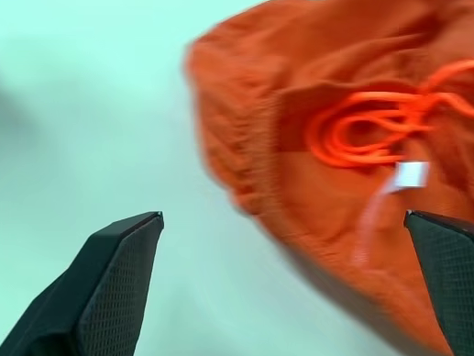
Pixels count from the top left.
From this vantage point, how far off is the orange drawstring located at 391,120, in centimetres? Roughly 19.6 cm
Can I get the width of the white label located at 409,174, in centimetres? Roughly 1.9 cm
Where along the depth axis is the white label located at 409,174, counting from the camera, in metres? Roughly 0.182 m
